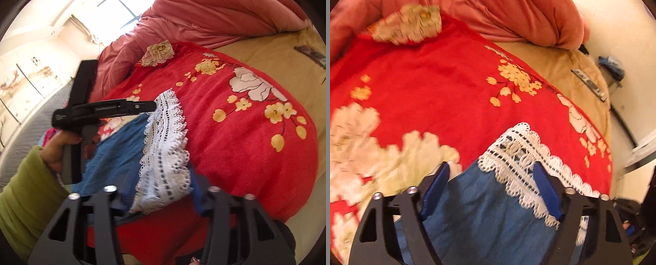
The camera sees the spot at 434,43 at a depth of 21.2cm.
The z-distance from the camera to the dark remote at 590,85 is 33.5cm.
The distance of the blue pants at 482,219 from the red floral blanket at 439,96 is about 15.7cm.
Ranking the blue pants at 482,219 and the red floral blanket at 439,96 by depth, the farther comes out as the red floral blanket.
